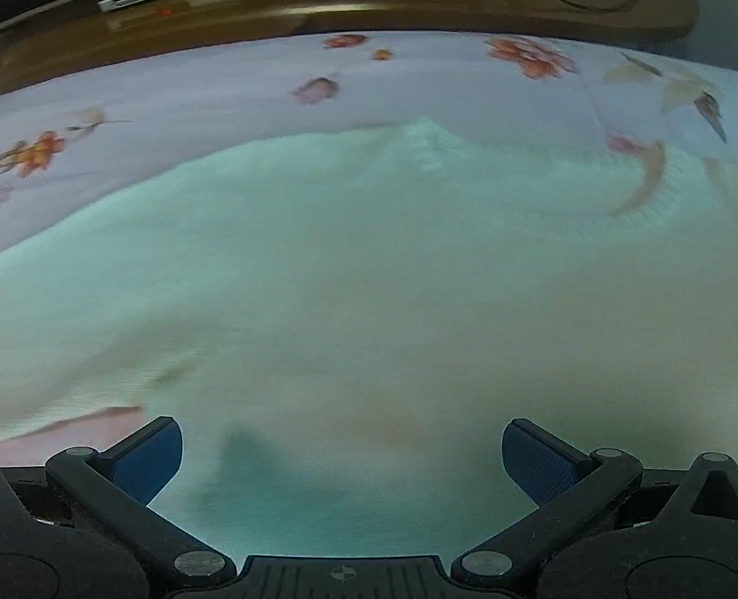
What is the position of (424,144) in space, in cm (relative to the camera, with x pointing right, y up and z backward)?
(3.1, 8.6, -26.3)

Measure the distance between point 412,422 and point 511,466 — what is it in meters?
0.049

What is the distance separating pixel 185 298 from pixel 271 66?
8.64 inches

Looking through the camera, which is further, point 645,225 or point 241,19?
point 241,19

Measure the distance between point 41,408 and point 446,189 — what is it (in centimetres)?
22.3

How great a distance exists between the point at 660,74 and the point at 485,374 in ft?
1.046

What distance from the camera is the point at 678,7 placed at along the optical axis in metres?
0.637

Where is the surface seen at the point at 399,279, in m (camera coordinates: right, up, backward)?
(0.013, 0.009, -0.211)

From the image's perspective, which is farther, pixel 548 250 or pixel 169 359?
pixel 548 250

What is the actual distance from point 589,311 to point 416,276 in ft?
0.257

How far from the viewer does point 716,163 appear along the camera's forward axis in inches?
9.92

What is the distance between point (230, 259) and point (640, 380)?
189 millimetres

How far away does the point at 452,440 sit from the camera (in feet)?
0.555

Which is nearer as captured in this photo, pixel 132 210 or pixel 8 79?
pixel 132 210

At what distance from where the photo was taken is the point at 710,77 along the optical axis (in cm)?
32.6

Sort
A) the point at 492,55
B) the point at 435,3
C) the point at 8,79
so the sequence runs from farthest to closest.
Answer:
the point at 8,79, the point at 435,3, the point at 492,55

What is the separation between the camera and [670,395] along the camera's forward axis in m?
0.172

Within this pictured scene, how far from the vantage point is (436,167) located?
254 millimetres

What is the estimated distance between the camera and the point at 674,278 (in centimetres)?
20.6

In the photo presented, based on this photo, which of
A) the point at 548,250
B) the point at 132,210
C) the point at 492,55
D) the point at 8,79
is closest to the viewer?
the point at 548,250

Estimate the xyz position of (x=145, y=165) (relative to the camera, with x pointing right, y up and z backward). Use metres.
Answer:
(-0.140, 0.085, -0.277)

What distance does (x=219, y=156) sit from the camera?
269 millimetres

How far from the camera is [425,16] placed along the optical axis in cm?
59.0
